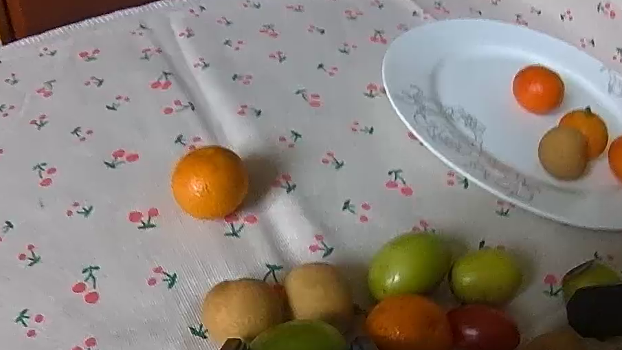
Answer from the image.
> Does a rightward nudge carry the white plate at (448,75) toward the centre or away from the centre of the image?
away from the centre
> Is the white plate at (448,75) lost if only the right half of the frame is kept?
no
